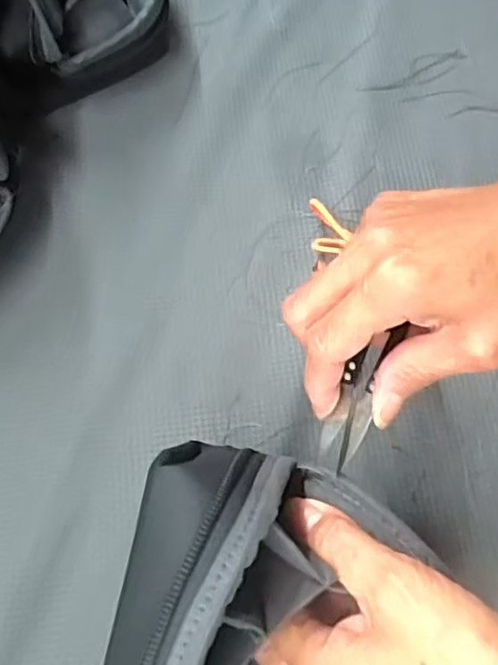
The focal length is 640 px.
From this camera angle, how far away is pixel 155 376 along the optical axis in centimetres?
35.9

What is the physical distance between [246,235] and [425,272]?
0.546 ft

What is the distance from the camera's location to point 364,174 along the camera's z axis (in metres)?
0.395

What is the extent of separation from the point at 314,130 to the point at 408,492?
0.222 metres

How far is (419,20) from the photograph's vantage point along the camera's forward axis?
426 mm

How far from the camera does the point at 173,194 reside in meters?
0.374

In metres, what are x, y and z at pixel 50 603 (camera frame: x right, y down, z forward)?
(-0.099, 0.132, 0.335)

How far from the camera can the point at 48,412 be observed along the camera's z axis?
1.160ft

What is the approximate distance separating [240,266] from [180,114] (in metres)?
0.109

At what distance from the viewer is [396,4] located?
0.428 m

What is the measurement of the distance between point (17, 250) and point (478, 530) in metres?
0.293

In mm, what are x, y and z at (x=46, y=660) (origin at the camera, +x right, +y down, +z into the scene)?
(-97, 155, 328)

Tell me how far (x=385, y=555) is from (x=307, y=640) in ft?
0.135

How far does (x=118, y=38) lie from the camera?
357 millimetres

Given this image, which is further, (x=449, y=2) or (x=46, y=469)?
(x=449, y=2)

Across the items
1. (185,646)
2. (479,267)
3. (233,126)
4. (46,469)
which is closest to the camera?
(185,646)

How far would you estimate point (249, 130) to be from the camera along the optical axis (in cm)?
39.8

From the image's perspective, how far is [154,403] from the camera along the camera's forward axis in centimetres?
35.6

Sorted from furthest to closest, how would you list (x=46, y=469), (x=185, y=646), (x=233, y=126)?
1. (x=233, y=126)
2. (x=46, y=469)
3. (x=185, y=646)

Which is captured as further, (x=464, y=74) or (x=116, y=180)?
(x=464, y=74)

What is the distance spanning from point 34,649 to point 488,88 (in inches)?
16.47

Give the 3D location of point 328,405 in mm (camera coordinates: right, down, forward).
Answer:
(32, 29, 270)

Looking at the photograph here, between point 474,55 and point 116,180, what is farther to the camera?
point 474,55
